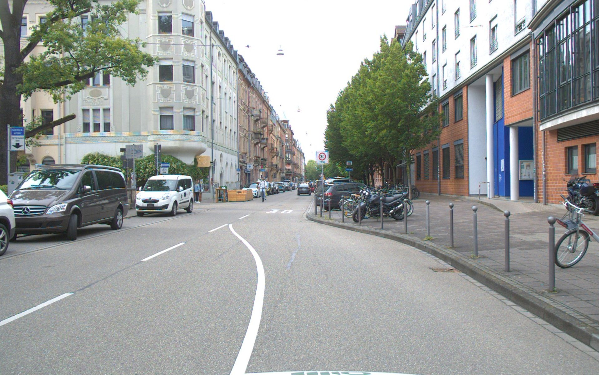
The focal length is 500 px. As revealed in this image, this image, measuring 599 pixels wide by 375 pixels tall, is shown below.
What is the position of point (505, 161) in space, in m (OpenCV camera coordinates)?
(10.81, -1.16, 27.08)

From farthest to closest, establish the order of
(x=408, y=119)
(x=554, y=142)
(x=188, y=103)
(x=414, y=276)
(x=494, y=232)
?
(x=188, y=103), (x=408, y=119), (x=554, y=142), (x=494, y=232), (x=414, y=276)

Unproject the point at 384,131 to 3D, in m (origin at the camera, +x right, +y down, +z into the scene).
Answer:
(5.32, -3.39, 33.62)

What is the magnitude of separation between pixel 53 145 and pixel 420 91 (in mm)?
28940

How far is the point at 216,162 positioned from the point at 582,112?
3870 cm

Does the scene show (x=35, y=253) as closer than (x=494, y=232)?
Yes

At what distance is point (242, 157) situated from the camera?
66848 mm

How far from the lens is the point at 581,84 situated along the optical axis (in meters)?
16.7

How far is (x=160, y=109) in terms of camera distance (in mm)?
40008

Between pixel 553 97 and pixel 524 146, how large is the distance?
26.5 feet

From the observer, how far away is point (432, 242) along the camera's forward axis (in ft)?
40.3

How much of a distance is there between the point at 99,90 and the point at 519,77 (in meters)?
31.6

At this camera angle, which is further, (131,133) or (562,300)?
(131,133)

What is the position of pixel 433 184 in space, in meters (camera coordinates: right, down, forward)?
(10.94, 0.04, 42.79)

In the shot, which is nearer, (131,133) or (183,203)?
(183,203)

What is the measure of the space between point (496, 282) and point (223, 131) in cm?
4875

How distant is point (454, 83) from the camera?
117 ft

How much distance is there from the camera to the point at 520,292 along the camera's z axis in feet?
22.2

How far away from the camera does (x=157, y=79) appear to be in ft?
131

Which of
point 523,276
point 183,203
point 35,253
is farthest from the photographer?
point 183,203

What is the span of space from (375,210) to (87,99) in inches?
1227

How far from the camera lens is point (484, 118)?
1286 inches

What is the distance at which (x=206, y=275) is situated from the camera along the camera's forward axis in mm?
8645
